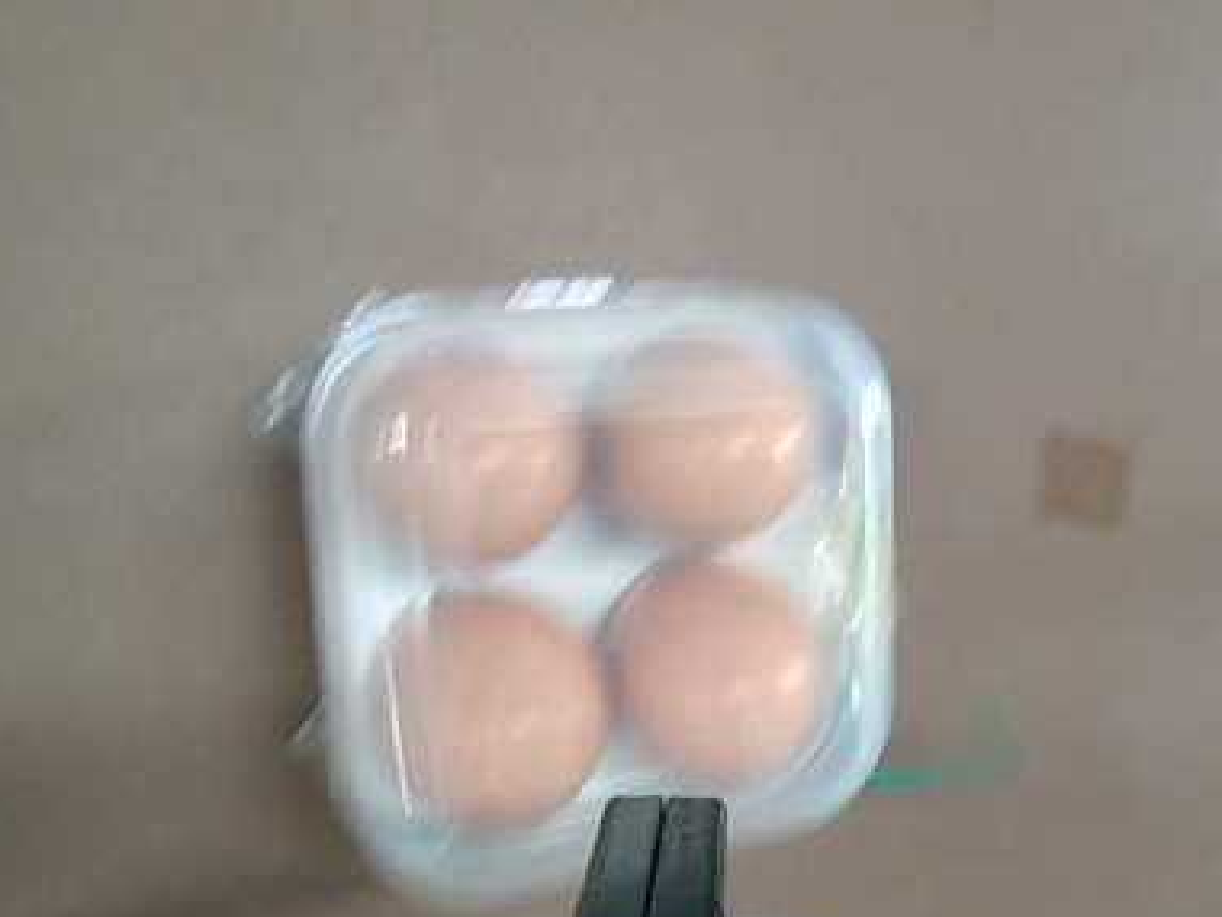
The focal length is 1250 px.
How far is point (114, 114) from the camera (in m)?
0.246
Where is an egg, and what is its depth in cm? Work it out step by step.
Position in the image: (712, 651)
Endpoints: (695, 563), (741, 784)
Size in pixels = √((741 - 695)² + (784 - 563)²) = 226 px
True size ≈ 4.4 cm
Distance from the camera = focal length × true size / size in pixels = 1250 × 4.4 / 226 = 24.3 cm
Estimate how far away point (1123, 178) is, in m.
0.348
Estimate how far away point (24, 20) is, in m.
0.240
